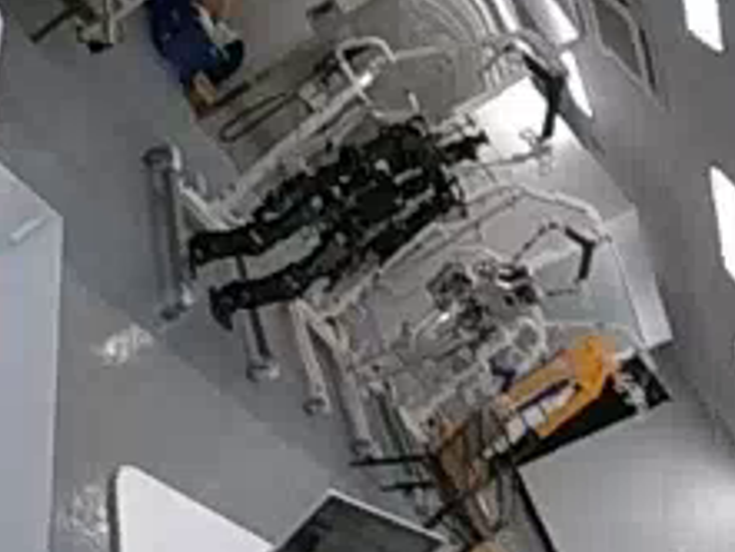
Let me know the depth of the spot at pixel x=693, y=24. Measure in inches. I'd say 159.6 inches.
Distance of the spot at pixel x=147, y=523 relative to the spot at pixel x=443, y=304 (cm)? The distance is about 330.0 centimeters.
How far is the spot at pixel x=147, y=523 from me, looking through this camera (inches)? Depth: 29.1 inches.
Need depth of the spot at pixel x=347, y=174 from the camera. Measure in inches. It's 117.3 inches away.
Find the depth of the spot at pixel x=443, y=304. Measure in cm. The camera is 397.8 centimeters from the spot at pixel x=443, y=304.
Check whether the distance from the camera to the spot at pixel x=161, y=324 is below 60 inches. No.
